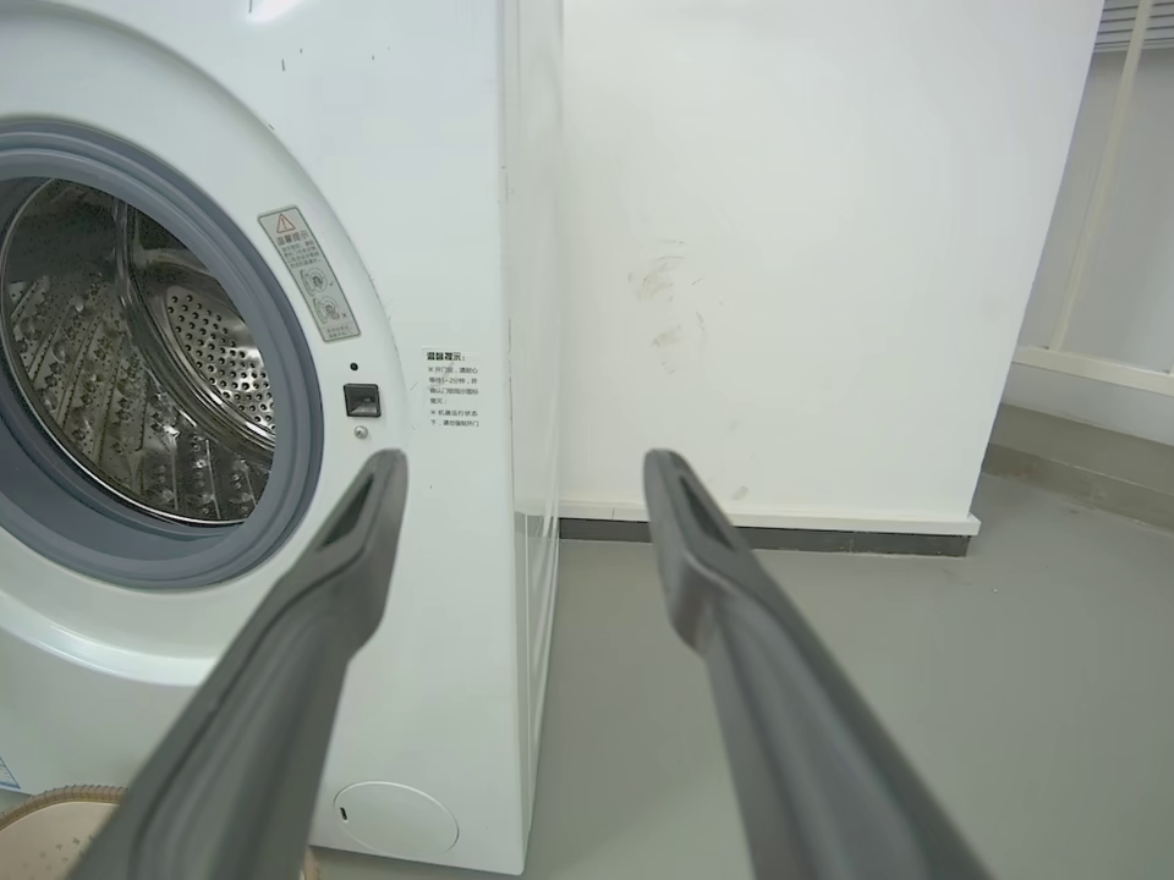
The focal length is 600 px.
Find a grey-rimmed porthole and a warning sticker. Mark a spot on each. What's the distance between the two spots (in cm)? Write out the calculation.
Grey-rimmed porthole: at (104, 362), depth ~ 73.8 cm
Warning sticker: at (283, 224), depth ~ 35.4 cm
Difference across the image ~ 37.4 cm
Depth difference = 73.8 - 35.4 = 38.4 cm
Total distance = sqrt(difference across the image**2 + depth difference**2) = sqrt(37.4**2 + 38.4**2) = 53.6 cm
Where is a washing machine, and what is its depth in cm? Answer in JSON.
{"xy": [82, 466], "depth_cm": 56.4}
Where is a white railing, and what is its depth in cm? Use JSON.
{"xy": [1169, 383], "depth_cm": 118.1}
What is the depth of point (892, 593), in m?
0.931
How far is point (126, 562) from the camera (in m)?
0.485
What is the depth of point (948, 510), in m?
0.990
